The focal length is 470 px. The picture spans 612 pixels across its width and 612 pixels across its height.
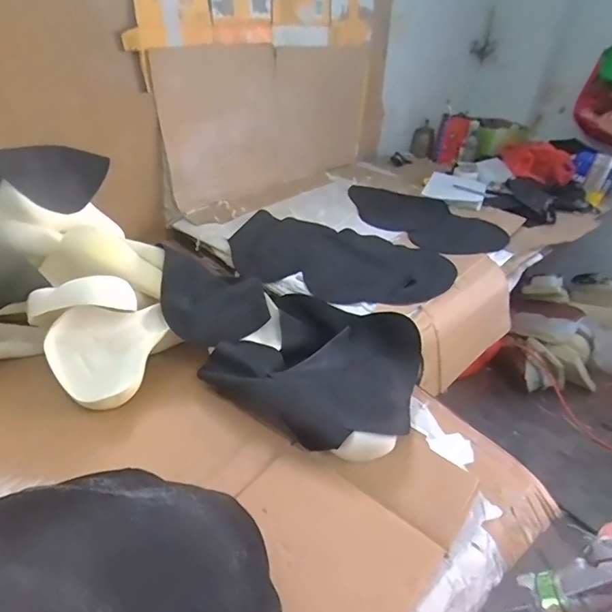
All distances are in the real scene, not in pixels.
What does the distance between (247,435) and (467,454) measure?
0.397 meters

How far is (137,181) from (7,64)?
36.4 centimetres

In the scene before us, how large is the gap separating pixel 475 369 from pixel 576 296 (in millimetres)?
658

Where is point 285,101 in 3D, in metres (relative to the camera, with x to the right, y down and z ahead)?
(-0.066, -0.646, 1.476)

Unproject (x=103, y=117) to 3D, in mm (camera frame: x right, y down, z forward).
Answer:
(-504, -470, 1168)

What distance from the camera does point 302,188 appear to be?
163.1 centimetres

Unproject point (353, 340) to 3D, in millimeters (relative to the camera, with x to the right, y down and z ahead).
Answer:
(98, 71, 972)

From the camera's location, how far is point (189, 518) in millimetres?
563

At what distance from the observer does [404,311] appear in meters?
1.011

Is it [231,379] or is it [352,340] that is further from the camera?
[352,340]

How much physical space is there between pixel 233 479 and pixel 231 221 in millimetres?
786

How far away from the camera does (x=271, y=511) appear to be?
0.708 meters

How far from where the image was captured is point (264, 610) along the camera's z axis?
513 millimetres

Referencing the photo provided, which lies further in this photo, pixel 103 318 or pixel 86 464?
pixel 103 318

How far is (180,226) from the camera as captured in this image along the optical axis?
129.8cm

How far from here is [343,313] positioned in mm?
1012

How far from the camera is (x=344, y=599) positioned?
0.620 meters

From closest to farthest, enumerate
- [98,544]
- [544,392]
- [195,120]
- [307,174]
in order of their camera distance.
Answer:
[98,544] → [195,120] → [307,174] → [544,392]

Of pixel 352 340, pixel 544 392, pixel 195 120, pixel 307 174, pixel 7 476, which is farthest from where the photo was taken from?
pixel 544 392

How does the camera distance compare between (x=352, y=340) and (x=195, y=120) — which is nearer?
(x=352, y=340)

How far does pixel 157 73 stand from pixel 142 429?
97.4 centimetres

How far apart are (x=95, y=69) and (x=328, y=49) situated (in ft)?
2.391

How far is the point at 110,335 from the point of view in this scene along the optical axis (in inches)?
33.88
